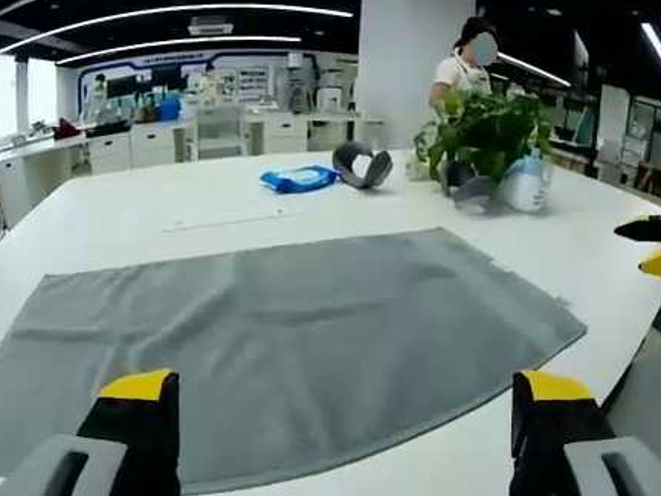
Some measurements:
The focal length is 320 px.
**Could you check which is nearer to the camera, the white counter near (156,217) or the spot at (503,486)?**
the spot at (503,486)

